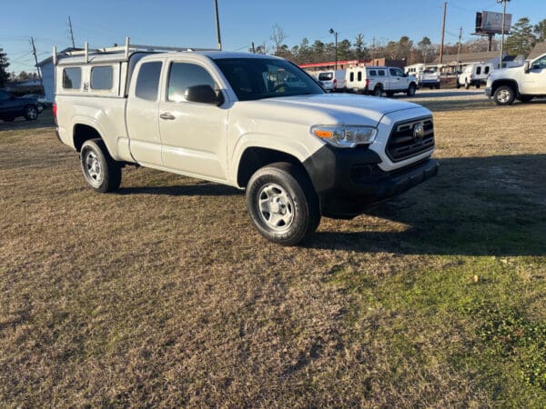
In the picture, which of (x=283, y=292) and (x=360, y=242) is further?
(x=360, y=242)

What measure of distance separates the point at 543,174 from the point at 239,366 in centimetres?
597

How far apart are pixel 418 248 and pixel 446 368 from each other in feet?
5.82

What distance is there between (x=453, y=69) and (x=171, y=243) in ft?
273

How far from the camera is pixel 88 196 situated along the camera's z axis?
6516 millimetres

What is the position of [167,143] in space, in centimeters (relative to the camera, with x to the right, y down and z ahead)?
(-126, -74, 523)

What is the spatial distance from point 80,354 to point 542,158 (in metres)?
7.71

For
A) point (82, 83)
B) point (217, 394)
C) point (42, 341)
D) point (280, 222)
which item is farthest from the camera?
point (82, 83)

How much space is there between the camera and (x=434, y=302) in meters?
3.21

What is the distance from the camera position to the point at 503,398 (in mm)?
2281

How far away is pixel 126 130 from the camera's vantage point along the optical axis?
5719mm

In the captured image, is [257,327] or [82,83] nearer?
[257,327]

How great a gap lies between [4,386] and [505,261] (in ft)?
12.7

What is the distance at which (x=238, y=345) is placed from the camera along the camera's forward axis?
281 cm

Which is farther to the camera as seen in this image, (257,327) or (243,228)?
(243,228)

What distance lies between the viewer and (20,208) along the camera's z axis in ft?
19.9

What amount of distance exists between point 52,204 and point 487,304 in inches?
221

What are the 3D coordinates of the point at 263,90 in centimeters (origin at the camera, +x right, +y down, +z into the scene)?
(-11, -128, 489)

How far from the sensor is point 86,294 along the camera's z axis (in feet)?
11.5

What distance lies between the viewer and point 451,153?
27.6ft

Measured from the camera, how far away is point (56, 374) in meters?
2.60

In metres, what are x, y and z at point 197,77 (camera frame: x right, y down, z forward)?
(-0.84, -1.42, 4.89)

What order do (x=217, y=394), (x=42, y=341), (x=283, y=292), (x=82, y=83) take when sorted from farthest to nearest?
1. (x=82, y=83)
2. (x=283, y=292)
3. (x=42, y=341)
4. (x=217, y=394)
